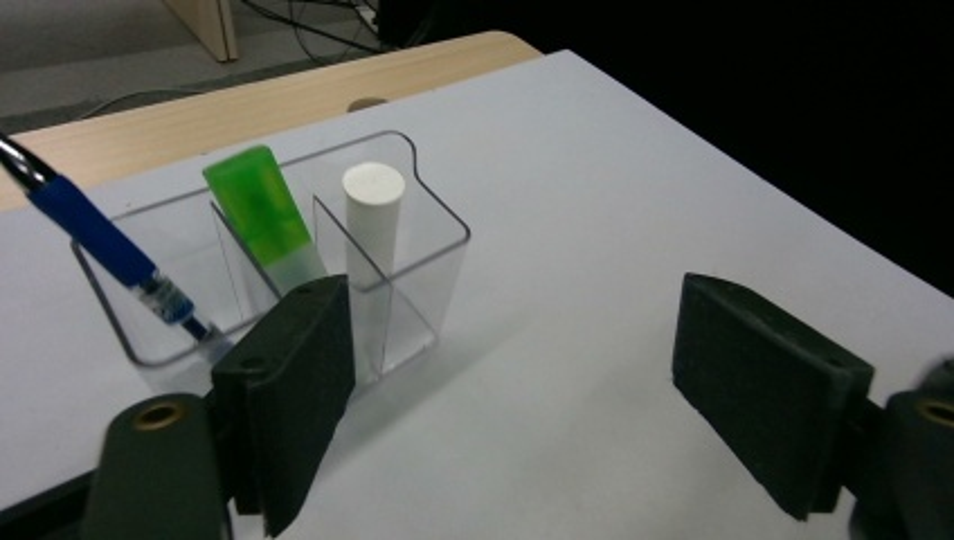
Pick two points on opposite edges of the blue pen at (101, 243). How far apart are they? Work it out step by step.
True size ≈ 1.1 cm
Endpoints: (92, 254), (116, 228)
Apparent size = sqrt((116 - 92)^2 + (254 - 228)^2) = 35 px
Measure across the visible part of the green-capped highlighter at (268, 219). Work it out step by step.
True size ≈ 2.2 cm
Endpoints: (238, 234), (295, 206)
Apparent size = sqrt((295 - 238)^2 + (234 - 206)^2) = 64 px
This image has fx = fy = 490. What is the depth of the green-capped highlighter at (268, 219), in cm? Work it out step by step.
Distance from the camera = focal length * true size / apparent size = 490 * 2.2 / 64 = 16.8 cm
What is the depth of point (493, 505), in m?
0.22
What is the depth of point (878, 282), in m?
0.39
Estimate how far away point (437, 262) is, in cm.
20.3
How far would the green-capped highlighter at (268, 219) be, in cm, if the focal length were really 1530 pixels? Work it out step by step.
Distance from the camera = focal length * true size / apparent size = 1530 * 2.2 / 64 = 52.6 cm
